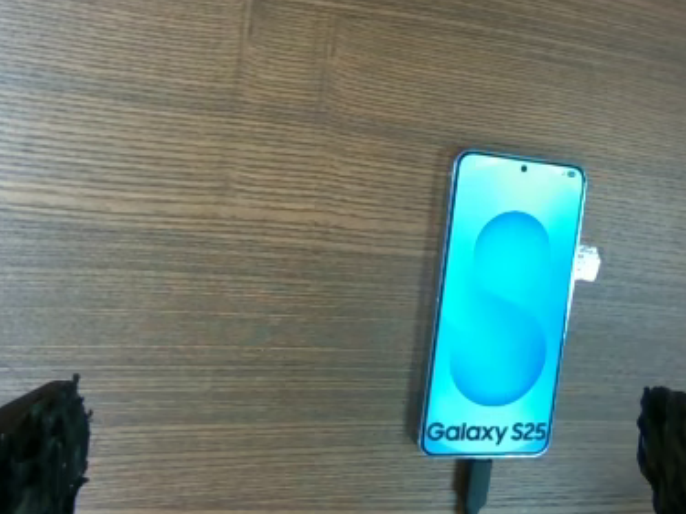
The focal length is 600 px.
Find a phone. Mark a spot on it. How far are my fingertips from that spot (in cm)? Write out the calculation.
Where the fingertips would meet: at (367, 418), depth ≈ 9.5 cm
Phone: at (516, 196), depth ≈ 28.1 cm
Forward = object depth - fingertip depth = 28.1 - 9.5 = 18.6 cm
Right of the fingertips ≈ 6.9 cm
Down from the fingertips ≈ -4.0 cm
Straight-line distance = sqrt(forward^2 + right^2 + down^2) = sqrt(18.6^2 + 6.9^2 + (-4.0)^2) = 20.2 cm
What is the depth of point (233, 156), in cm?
25.2
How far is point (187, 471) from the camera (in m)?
0.255
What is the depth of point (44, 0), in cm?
22.8
